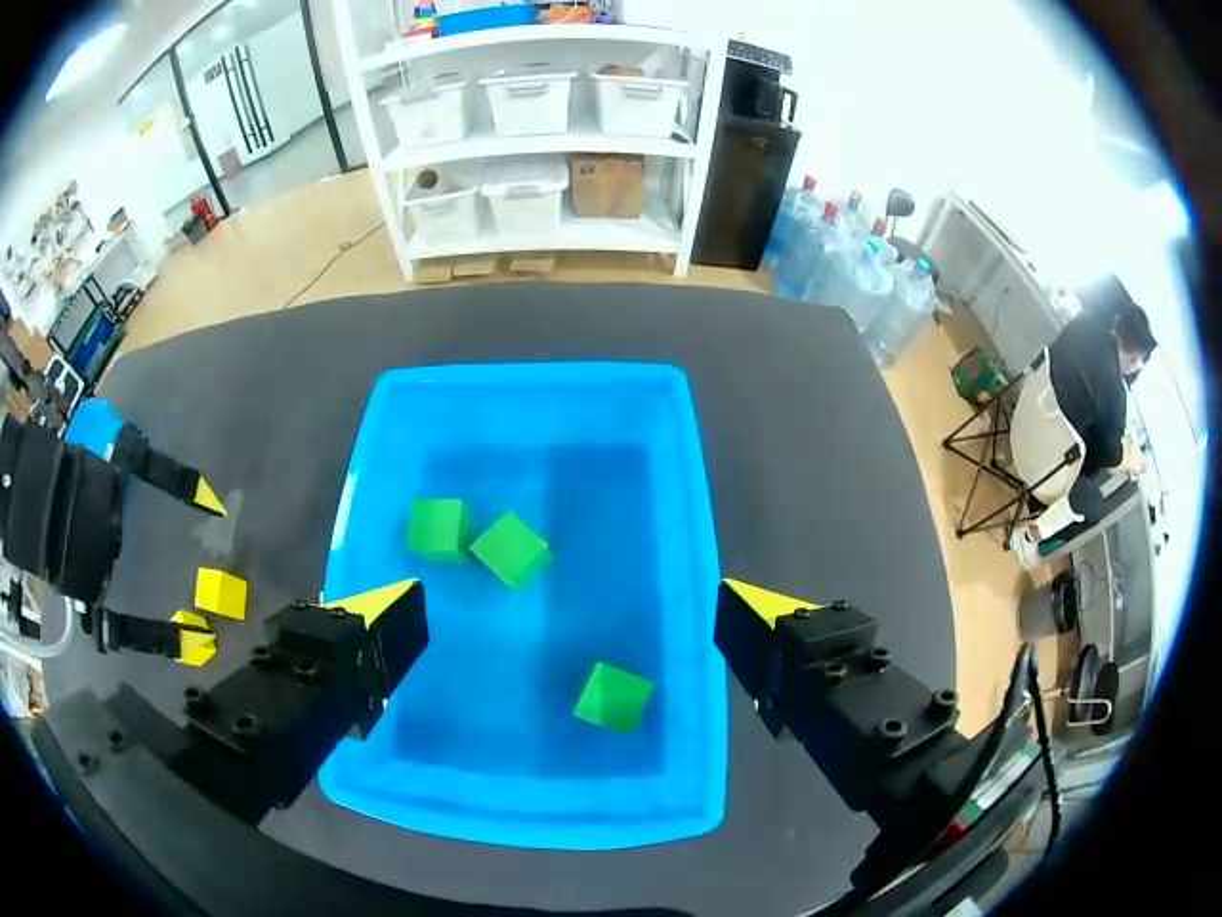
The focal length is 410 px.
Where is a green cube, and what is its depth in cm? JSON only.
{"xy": [510, 549], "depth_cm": 19.6}
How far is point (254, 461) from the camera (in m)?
0.257
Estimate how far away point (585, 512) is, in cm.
23.8
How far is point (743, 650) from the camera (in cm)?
9.6
